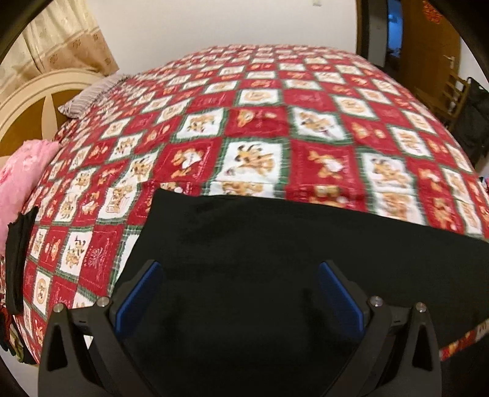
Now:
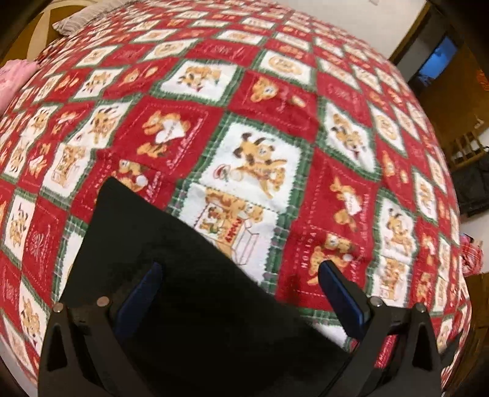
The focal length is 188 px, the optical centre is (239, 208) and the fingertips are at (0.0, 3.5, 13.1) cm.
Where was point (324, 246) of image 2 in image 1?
[316, 195]
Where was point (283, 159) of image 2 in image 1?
[270, 153]
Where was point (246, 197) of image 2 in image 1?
[249, 180]
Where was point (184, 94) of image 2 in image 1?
[193, 136]
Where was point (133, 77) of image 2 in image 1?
[153, 136]
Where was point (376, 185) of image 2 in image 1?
[351, 147]
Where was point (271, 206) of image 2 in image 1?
[268, 181]
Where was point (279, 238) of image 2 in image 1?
[279, 197]
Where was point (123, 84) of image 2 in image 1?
[148, 142]
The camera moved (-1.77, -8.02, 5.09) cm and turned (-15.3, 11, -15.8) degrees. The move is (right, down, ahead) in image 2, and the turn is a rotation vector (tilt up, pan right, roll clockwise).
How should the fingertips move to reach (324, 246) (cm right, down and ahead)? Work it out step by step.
In image 1: (316, 195)
Lens distortion: small
Without the rotation = (316, 195) rotated by (15.3, -11, 15.8) degrees = (286, 162)
Shift in y = 162 − 246 = -84 px
Pixels from centre = 162 − 208 = -46 px
Depth = (focal length × move down − pixels from centre × move ahead) ÷ shift = (188 × (-8.02) − (-46) × 5.09) ÷ (-84) = (-1507.76 − (-234.14)) ÷ (-84) = -1273.62 ÷ (-84) = 15.2 cm
Right of the camera ≈ 7.5 cm
Down from the camera ≈ 3.3 cm
Offset = (right, down, depth) − fingertips = (7.5, 3.3, 15.2) − (0.0, 3.5, 13.1) = (7.5, -0.2, 2.1) cm
Between the fingers? no
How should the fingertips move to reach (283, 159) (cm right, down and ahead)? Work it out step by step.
In image 1: (270, 153)
Lens distortion: small
Without the rotation = (270, 153) rotated by (15.3, -11, 15.8) degrees = (258, 102)
Shift in y = 102 − 159 = -57 px
Pixels from centre = 102 − 208 = -106 px
Depth = (focal length × move down − pixels from centre × move ahead) ÷ shift = (188 × (-8.02) − (-106) × 5.09) ÷ (-57) = (-1507.76 − (-539.54)) ÷ (-57) = -968.22 ÷ (-57) = 17.0 cm
Right of the camera ≈ 4.2 cm
Down from the camera ≈ -4.6 cm
Offset = (right, down, depth) − fingertips = (4.2, -4.6, 17.0) − (0.0, 3.5, 13.1) = (4.2, -8.1, 3.9) cm
Between the fingers? no
